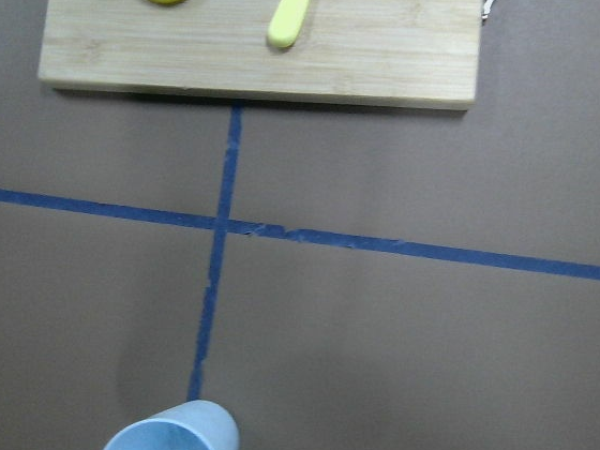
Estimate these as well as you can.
Guess how far the spot at pixel x=508, y=423 is from the lens. Report lengths in centimeters. Write numbers in words.
Thirty-four centimetres

What's the distance from my viewpoint to the spot at pixel x=596, y=31? Report lengths in centimeters. Write numbers in words.
Thirty-six centimetres

Estimate the camera's range to the spot at pixel x=406, y=170. Report lengths in centimeters. Write numbers in words.
Thirty-six centimetres

How far is the spot at pixel x=140, y=205 from where the picture was taken? Report lengths in centimeters. Write numbers in words.
Thirty-eight centimetres

